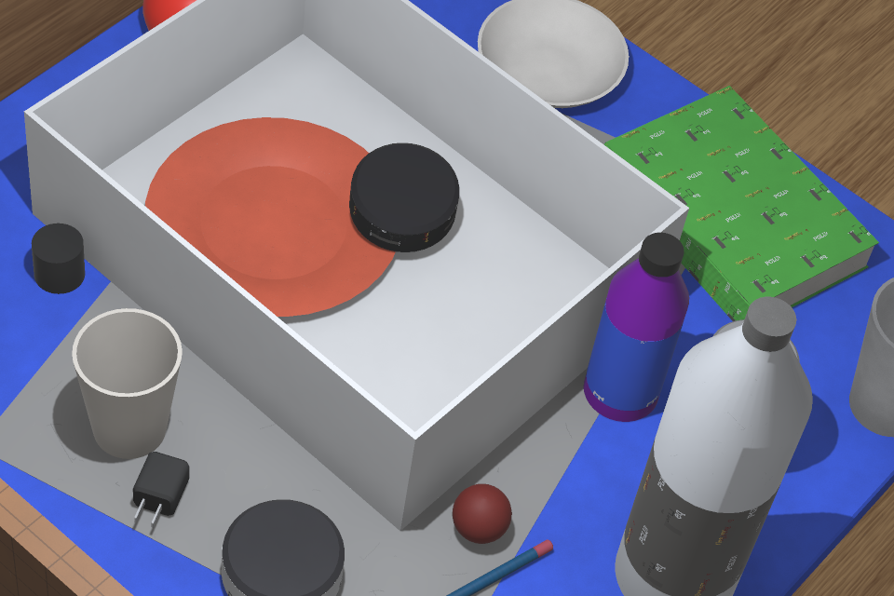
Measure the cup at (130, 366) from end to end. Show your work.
True span ≈ 11.0 cm
Edges: (115, 310), (154, 450)
Span in the image = √((154 - 115)² + (450 - 310)²) = 145 px
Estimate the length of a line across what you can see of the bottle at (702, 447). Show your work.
True span ≈ 8.7 cm
Edges: (656, 432), (784, 474)
Span in the image = √((784 - 656)² + (474 - 432)²) = 135 px
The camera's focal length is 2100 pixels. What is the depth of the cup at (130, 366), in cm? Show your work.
Distance = focal length · true span / span in the image = 2100 · 11.0 / 145 = 159.3 cm
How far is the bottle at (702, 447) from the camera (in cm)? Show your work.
Distance = focal length · true span / span in the image = 2100 · 8.7 / 135 = 135.3 cm
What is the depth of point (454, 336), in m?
1.620
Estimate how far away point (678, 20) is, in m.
3.159
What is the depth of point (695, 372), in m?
1.317
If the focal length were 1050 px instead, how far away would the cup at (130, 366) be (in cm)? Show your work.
Distance = focal length · true span / span in the image = 1050 · 11.0 / 145 = 79.7 cm
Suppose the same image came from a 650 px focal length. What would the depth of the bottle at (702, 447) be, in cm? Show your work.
Distance = focal length · true span / span in the image = 650 · 8.7 / 135 = 41.9 cm
